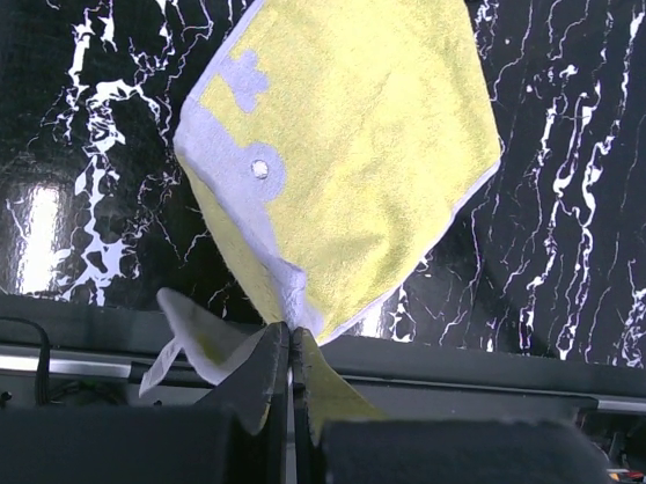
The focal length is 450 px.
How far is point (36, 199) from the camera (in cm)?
30.3
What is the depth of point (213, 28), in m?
0.325
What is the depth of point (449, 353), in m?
0.441
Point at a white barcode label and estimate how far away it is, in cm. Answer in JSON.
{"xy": [153, 376], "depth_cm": 33.8}
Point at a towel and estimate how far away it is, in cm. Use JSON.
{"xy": [336, 133], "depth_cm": 33.0}
